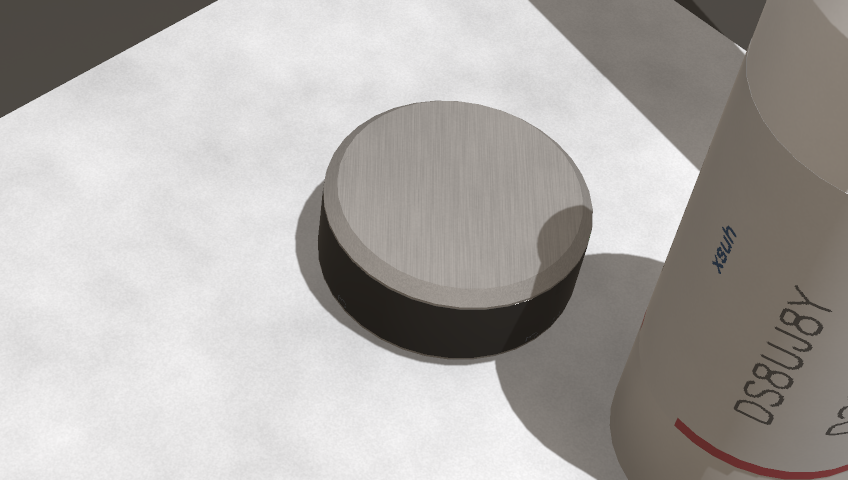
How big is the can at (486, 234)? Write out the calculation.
Physical size ≈ 8.2 cm
Opposite edges: (321, 211), (586, 249)
Size in the image = √((586 - 321)² + (249 - 211)²) = 268 px
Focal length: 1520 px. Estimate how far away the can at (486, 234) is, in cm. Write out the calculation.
Depth = focal length · physical size / size in the image = 1520 · 8.2 / 268 = 46.5 cm
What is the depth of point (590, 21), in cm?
58.2
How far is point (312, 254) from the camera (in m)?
0.49
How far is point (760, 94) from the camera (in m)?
0.34
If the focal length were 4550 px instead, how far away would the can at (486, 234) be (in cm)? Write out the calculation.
Depth = focal length · physical size / size in the image = 4550 · 8.2 / 268 = 139.2 cm
